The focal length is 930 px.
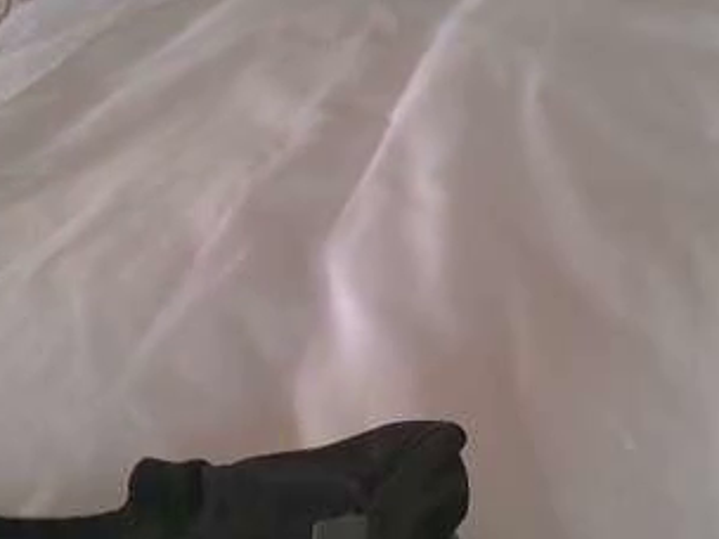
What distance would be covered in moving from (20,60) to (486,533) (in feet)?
2.705

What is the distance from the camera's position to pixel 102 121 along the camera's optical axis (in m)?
0.724

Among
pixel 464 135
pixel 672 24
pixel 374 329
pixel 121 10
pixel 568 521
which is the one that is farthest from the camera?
pixel 121 10

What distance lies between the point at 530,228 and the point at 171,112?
0.368 m

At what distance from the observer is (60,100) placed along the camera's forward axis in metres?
0.793

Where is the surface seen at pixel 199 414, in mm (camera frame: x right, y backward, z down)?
(-65, -371, 59)

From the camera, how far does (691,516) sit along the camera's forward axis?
27.6 cm

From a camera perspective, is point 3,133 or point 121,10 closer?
point 3,133

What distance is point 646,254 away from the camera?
1.295ft

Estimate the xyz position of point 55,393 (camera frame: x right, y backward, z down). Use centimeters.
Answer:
(-13.3, -40.0, 5.5)

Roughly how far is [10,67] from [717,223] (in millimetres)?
760

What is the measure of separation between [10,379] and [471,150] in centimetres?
25.7

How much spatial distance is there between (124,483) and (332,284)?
0.430 feet

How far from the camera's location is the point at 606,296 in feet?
1.231

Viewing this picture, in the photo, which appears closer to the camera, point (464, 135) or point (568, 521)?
point (568, 521)

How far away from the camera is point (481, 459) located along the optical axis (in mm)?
315

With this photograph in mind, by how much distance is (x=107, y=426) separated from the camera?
1.233ft

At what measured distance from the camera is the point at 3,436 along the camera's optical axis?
1.256 ft

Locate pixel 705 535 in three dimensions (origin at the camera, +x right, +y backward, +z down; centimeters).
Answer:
(10.1, -26.9, 7.8)

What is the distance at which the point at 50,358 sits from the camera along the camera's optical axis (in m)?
0.421

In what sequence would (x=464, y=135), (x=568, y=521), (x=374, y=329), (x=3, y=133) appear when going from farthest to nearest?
(x=3, y=133)
(x=464, y=135)
(x=374, y=329)
(x=568, y=521)

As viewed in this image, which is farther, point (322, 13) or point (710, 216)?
point (322, 13)

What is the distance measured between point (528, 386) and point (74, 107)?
0.553 meters
